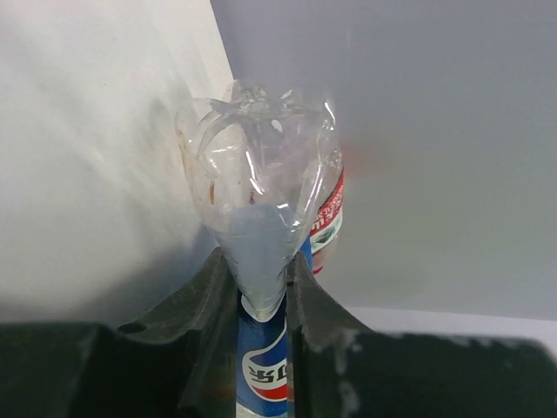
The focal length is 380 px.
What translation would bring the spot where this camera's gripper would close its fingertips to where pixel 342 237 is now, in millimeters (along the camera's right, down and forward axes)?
(82, 15, 295)

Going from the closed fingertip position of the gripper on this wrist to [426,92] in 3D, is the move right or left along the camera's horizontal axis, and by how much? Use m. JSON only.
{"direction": "right", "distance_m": 0.098}

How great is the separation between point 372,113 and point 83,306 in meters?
0.220

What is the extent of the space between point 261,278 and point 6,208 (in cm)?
7.2

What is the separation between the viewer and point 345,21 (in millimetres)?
196

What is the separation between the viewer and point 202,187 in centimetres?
13.8

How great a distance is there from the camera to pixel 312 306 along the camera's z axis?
0.289ft

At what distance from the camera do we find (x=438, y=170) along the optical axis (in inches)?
12.10

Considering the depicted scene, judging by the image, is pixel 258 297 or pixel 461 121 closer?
pixel 258 297

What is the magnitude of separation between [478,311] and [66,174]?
742mm

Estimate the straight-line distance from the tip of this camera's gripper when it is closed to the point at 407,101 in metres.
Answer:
0.156

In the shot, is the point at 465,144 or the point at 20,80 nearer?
the point at 20,80

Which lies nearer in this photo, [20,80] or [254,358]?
[20,80]

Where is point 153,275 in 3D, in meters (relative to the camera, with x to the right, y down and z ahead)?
(-0.039, 0.021, 0.118)

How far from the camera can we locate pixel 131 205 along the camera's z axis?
4.10 inches

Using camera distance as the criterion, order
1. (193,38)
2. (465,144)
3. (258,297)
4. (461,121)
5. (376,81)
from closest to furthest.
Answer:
(258,297)
(193,38)
(376,81)
(461,121)
(465,144)

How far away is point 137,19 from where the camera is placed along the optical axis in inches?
4.23

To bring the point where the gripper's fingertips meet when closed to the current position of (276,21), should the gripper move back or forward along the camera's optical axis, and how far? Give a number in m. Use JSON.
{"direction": "forward", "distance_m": 0.050}

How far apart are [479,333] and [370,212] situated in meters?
0.457

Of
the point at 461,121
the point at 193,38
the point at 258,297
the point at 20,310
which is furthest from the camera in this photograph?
the point at 461,121

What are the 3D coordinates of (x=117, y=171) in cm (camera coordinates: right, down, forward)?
(-4.2, -1.0, 9.7)

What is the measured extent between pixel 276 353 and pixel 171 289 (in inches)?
1.72

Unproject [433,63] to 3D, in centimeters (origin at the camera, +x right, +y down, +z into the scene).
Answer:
(8.8, -8.3, 21.4)

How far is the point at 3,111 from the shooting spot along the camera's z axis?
6.6 cm

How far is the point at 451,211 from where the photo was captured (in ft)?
1.203

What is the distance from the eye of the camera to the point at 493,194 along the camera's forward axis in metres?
0.331

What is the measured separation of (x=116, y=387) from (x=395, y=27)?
20.6 centimetres
